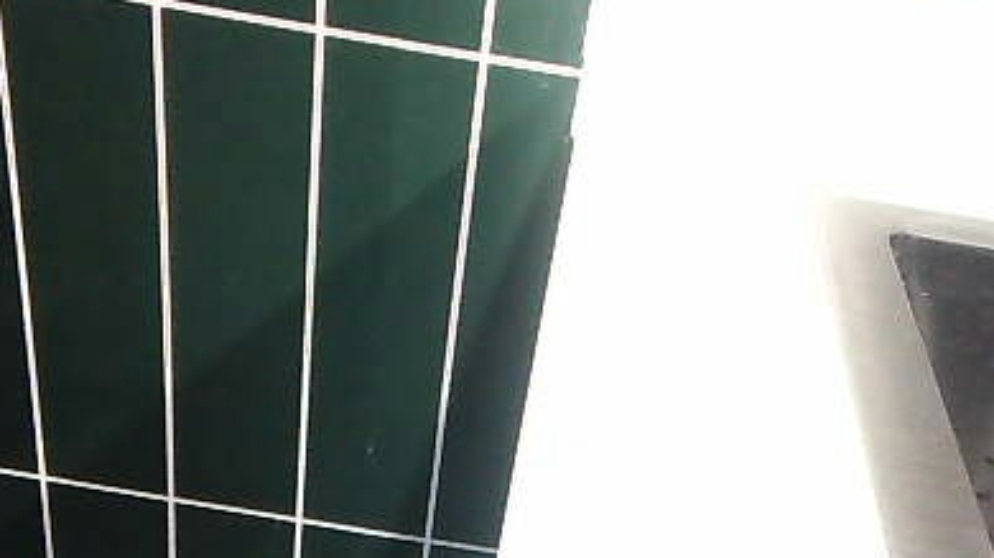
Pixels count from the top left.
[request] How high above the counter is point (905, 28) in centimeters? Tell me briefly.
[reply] It's 3.6 cm up.
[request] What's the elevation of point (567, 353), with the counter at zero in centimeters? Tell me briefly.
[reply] It's 0.0 cm up.
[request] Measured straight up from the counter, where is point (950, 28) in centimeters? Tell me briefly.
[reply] It's 3.9 cm up.
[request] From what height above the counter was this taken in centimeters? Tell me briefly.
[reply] The camera is at 17.0 cm.
